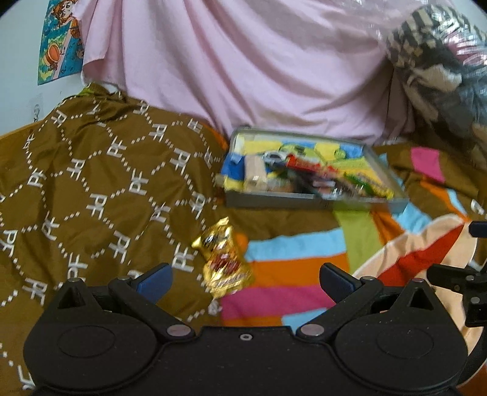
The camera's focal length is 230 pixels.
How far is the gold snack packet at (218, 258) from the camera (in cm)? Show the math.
Actual size ≈ 5.1 cm
Edges: (204, 265), (240, 250)
Size in pixels = √((240 − 204)² + (265 − 250)²) = 39 px
Distance = focal length × actual size / size in pixels = 230 × 5.1 / 39 = 30.1 cm
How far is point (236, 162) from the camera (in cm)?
43.5
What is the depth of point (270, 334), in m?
0.06
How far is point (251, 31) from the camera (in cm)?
42.3
